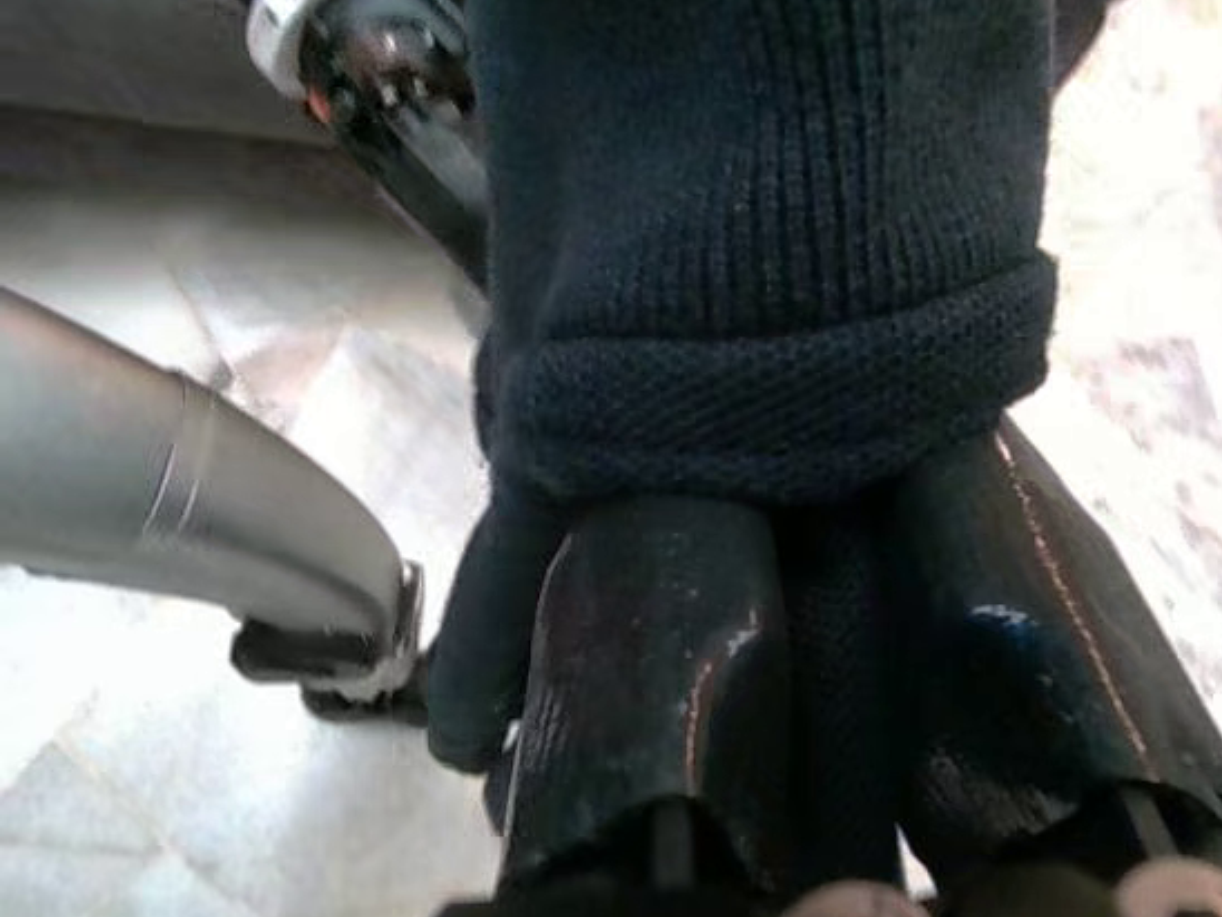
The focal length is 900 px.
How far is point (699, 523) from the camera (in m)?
0.061
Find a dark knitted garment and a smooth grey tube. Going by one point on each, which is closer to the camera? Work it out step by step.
Dark knitted garment: at (770, 275), depth ≈ 6.2 cm
Smooth grey tube: at (141, 483), depth ≈ 35.0 cm
Comparison: 6.2 < 35.0
Closer: dark knitted garment
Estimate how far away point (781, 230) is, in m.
0.062
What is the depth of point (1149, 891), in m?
0.065
